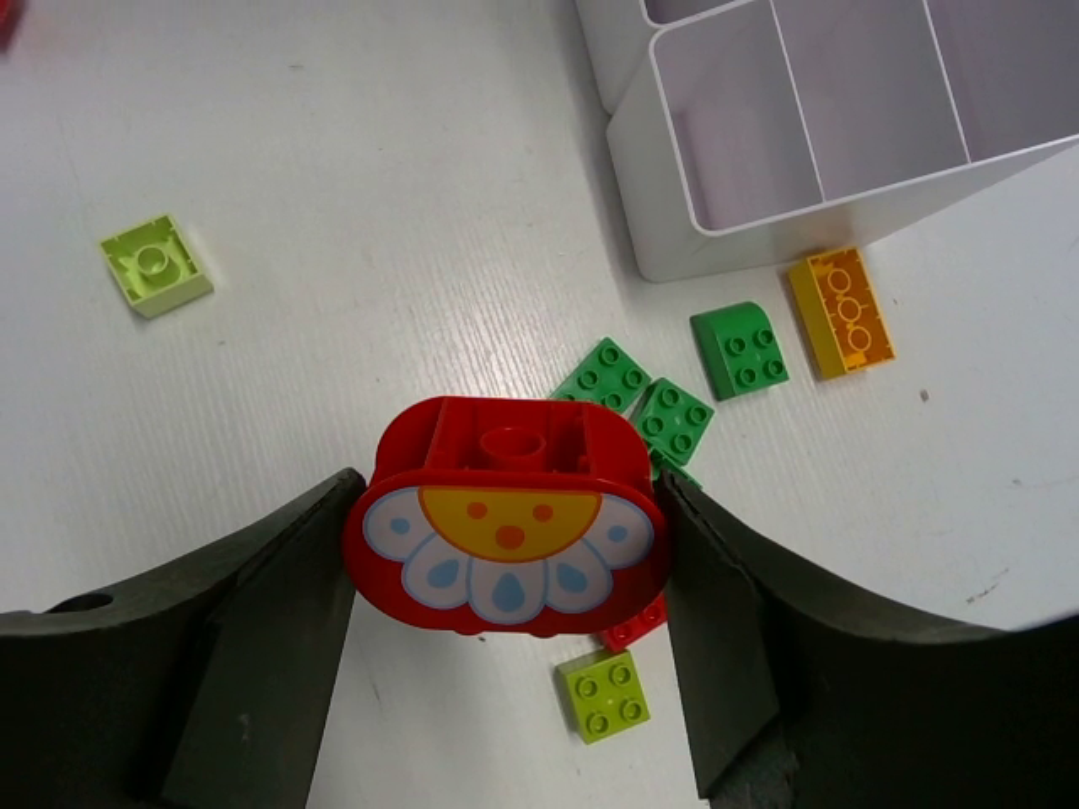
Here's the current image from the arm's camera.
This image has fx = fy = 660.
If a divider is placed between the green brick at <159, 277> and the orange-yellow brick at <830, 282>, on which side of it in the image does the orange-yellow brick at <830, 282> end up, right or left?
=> right
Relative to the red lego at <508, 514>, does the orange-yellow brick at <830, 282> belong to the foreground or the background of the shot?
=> the background
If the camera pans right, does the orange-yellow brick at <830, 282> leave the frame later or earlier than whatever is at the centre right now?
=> later
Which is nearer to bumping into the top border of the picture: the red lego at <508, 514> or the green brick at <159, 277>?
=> the green brick
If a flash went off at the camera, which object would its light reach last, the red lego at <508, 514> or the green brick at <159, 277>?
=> the green brick
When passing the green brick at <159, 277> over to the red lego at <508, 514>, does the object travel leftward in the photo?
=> no
